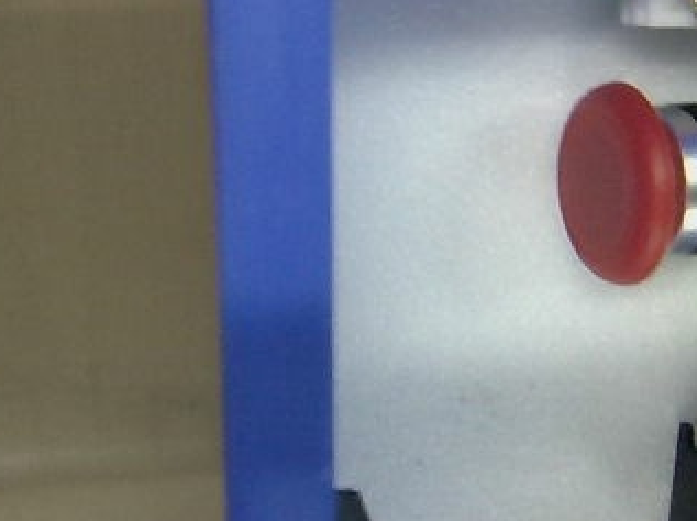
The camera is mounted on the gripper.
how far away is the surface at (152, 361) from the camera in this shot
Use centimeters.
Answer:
About 33.6 cm.
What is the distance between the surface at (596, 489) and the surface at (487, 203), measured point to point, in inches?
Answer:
About 2.8 in.
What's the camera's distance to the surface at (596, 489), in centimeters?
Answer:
About 23.9 cm.
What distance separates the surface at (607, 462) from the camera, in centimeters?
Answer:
About 23.7 cm.
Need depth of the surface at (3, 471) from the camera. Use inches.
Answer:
About 13.3 in.
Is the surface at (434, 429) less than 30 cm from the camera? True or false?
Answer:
True.
